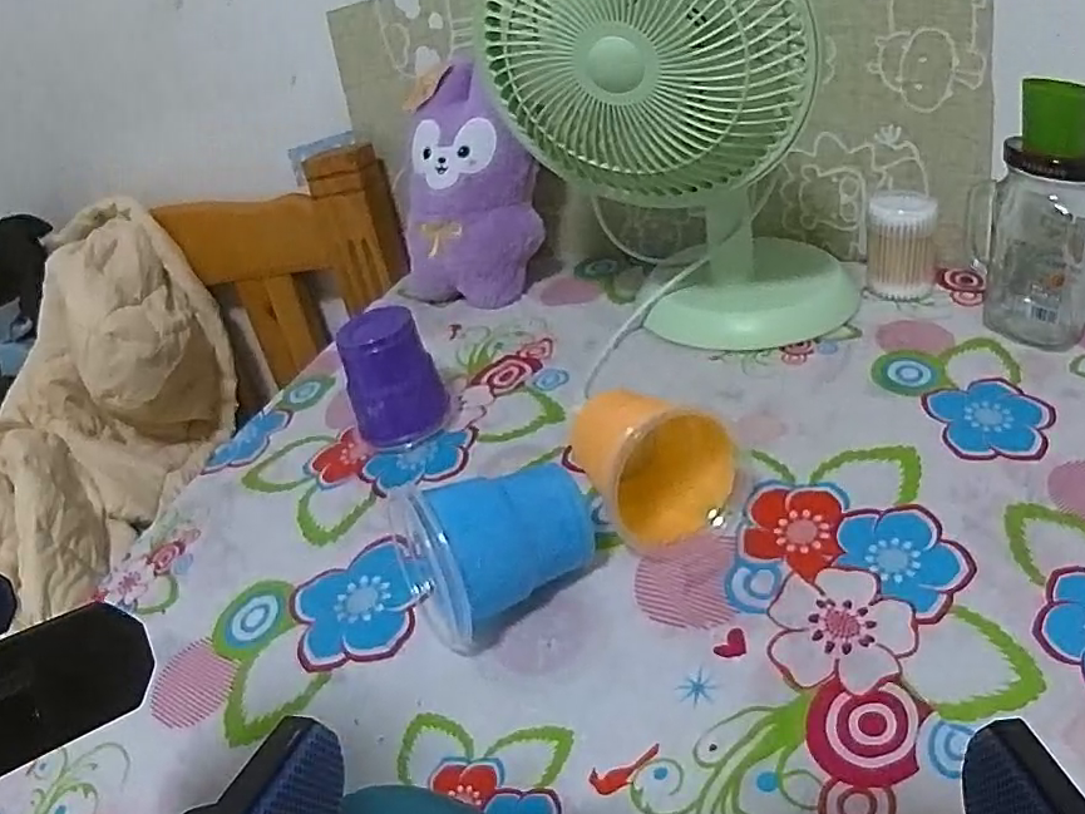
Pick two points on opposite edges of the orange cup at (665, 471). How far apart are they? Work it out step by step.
Real span ≈ 8.3 cm
Edges: (616, 389), (701, 530)
Apparent span = √((701 − 616)² + (530 − 389)²) = 165 px
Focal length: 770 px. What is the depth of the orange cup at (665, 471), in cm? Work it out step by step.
Depth = focal length × real span / apparent span = 770 × 8.3 / 165 = 38.7 cm
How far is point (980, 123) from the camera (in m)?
0.527
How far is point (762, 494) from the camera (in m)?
0.410
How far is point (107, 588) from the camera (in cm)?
41.5
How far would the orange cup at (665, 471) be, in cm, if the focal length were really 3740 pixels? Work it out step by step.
Depth = focal length × real span / apparent span = 3740 × 8.3 / 165 = 188.1 cm
